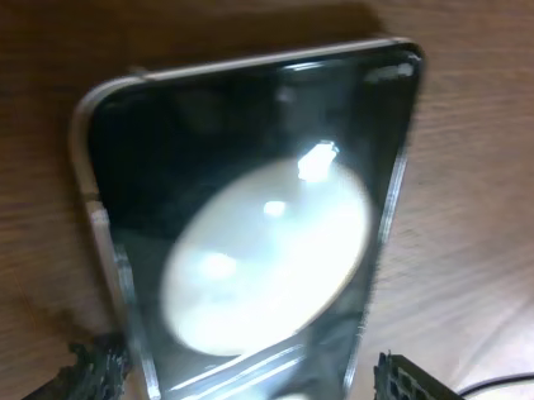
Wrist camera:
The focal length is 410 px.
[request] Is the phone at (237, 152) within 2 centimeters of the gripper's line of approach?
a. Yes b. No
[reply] b.
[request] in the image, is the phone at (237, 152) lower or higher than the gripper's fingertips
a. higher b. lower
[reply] a.
